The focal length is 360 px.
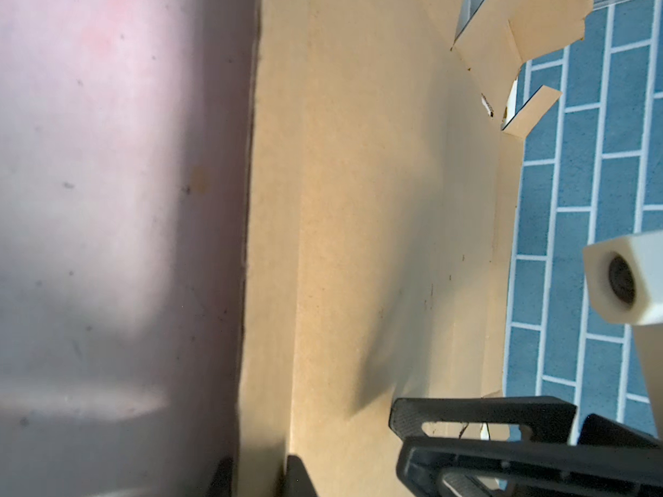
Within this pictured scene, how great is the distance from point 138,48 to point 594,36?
67.6cm

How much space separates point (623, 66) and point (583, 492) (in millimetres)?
598

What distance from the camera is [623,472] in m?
0.122

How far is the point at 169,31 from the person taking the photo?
0.072 m

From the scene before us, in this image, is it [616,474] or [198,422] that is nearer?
[198,422]

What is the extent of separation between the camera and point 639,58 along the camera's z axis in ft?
1.830

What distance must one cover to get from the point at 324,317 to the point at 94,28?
96 millimetres

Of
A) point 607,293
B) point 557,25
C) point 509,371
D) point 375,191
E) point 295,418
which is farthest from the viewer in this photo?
point 509,371

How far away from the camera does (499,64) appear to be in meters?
0.357

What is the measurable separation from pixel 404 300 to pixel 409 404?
0.046 metres

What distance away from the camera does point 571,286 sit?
0.574 meters

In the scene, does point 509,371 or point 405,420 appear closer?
point 405,420

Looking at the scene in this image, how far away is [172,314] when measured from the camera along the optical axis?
0.075 m

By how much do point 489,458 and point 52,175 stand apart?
15.0 centimetres

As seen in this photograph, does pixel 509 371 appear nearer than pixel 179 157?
No

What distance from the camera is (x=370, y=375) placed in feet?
0.524

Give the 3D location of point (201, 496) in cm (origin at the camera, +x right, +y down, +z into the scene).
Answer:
(-3.3, 5.8, 8.5)

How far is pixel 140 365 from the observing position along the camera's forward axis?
0.226ft

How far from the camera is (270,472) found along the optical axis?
90 millimetres

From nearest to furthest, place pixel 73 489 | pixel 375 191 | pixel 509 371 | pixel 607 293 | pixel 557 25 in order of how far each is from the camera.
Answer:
1. pixel 73 489
2. pixel 375 191
3. pixel 607 293
4. pixel 557 25
5. pixel 509 371

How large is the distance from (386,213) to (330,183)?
0.047 metres

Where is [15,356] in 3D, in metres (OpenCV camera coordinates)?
(-0.051, 0.016, 0.049)

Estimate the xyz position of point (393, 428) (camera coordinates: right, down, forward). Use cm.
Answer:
(2.8, 8.3, 18.6)
